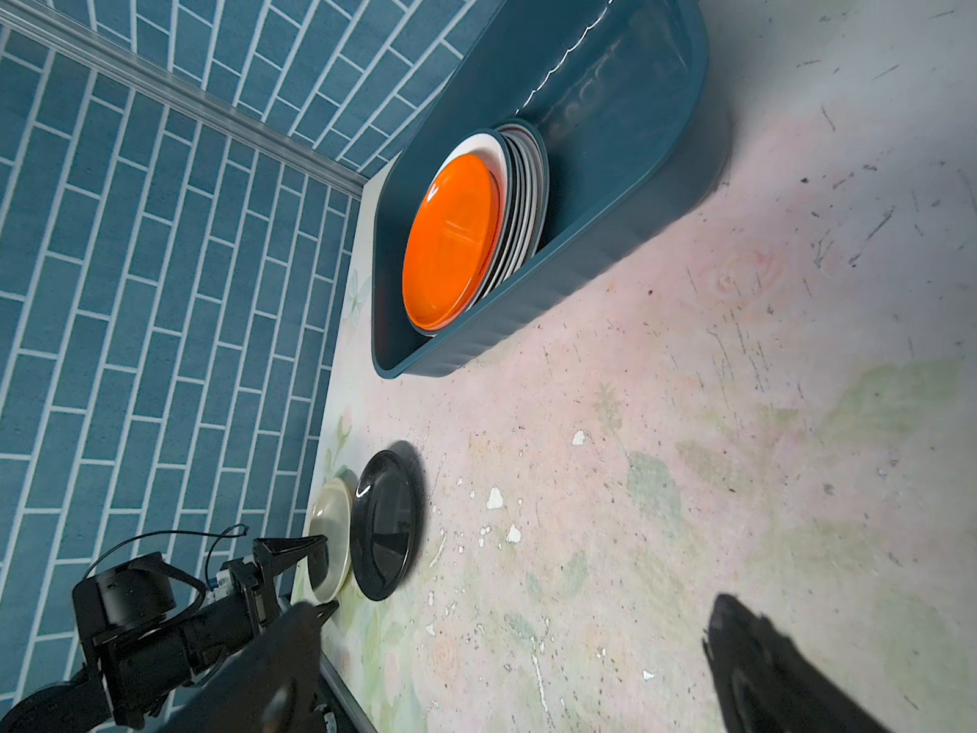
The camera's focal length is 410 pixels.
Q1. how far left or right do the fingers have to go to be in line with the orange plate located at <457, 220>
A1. left by 4.0 cm

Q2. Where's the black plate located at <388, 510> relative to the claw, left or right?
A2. left

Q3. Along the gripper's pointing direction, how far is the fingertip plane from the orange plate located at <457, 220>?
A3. 34.9 cm

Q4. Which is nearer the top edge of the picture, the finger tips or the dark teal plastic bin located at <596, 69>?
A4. the dark teal plastic bin located at <596, 69>

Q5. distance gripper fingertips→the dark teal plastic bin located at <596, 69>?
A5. 40.5 cm

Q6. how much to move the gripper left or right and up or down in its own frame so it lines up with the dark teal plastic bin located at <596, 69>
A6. right by 8.3 cm / up by 15.3 cm

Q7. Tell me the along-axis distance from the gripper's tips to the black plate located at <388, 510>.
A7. 29.9 cm

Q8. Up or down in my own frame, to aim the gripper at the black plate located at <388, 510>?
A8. down

